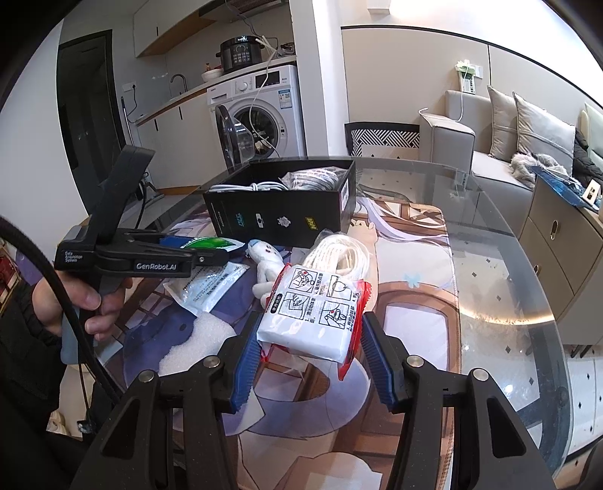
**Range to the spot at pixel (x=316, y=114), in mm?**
Maybe 1046 mm.

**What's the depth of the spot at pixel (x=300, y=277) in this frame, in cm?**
It's 12.5 cm away.

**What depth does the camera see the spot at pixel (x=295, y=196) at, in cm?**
23.3 cm, roughly.

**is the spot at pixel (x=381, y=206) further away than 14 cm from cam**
yes

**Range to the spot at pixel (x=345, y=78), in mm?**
It's about 1242 mm away.

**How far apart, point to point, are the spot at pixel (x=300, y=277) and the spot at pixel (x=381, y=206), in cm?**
26.1 cm

